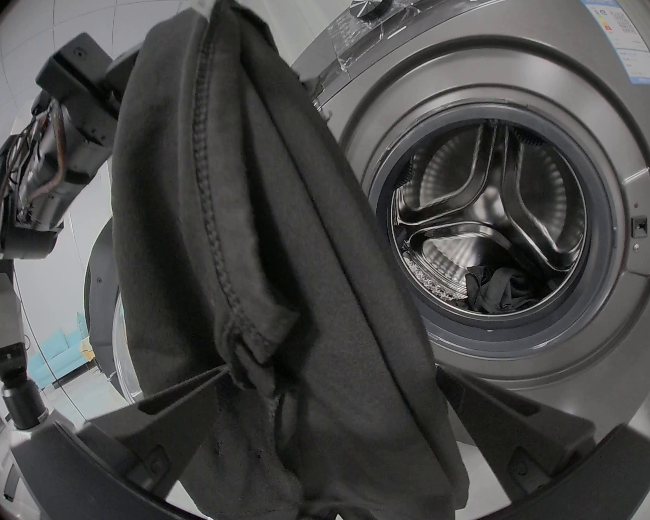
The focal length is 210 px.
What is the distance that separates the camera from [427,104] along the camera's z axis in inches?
7.23

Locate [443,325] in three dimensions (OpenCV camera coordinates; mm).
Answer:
(188, 103, 288)

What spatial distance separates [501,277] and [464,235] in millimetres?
204

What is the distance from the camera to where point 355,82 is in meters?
0.218

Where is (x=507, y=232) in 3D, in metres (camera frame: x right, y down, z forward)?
(0.410, -0.064, 0.364)

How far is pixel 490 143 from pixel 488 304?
34.1cm

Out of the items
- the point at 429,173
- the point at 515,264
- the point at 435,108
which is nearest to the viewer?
the point at 435,108

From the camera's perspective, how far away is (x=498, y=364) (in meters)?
0.216

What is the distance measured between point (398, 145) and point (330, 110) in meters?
0.121

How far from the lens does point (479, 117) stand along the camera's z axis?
148 mm

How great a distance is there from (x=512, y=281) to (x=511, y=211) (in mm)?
175

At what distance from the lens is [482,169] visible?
35.7cm

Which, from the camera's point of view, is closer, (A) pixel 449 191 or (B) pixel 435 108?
(B) pixel 435 108

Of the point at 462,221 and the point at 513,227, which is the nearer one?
the point at 513,227

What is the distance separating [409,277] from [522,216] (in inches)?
11.83

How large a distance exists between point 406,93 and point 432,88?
32 mm

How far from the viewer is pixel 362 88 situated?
0.216 metres

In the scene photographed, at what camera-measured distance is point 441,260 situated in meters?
0.526

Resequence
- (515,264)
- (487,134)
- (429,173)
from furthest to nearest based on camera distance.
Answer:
(429,173)
(515,264)
(487,134)

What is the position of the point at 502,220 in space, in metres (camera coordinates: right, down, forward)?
(0.394, -0.092, 0.362)

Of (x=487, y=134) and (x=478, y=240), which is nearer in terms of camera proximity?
(x=487, y=134)

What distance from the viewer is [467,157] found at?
1.233 ft

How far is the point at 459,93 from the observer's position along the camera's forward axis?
155mm
